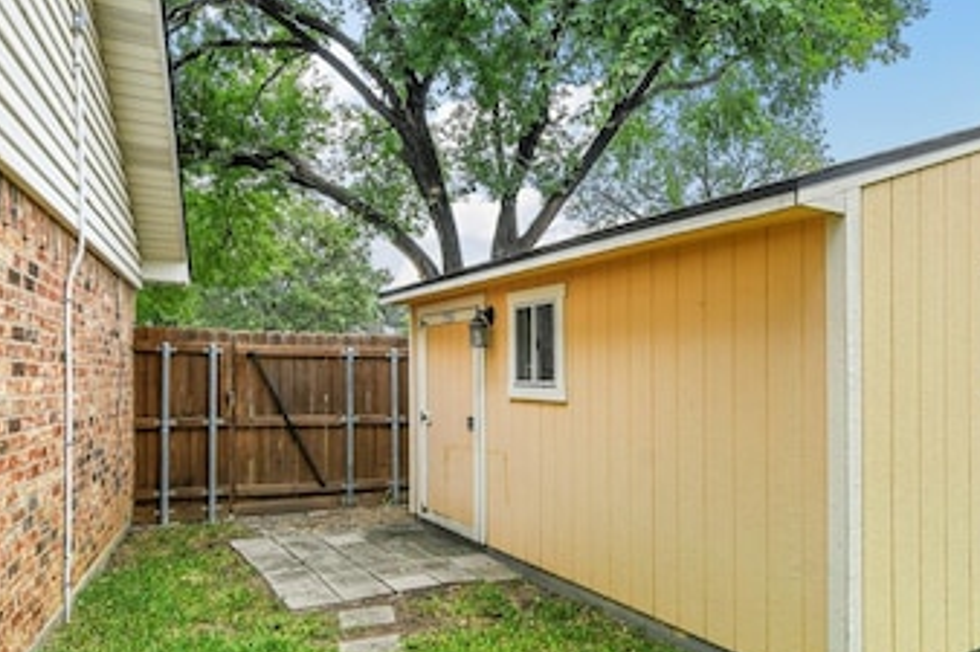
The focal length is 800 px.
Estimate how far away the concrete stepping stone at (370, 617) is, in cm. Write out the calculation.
Edges: (337, 620), (396, 613)
True size ≈ 37.2 cm
Size in pixels = sqrt((396 - 337)^2 + (620 - 613)^2) = 59 px
Depth = focal length * true size / size in pixels = 800 * 37.2 / 59 = 504.4 cm
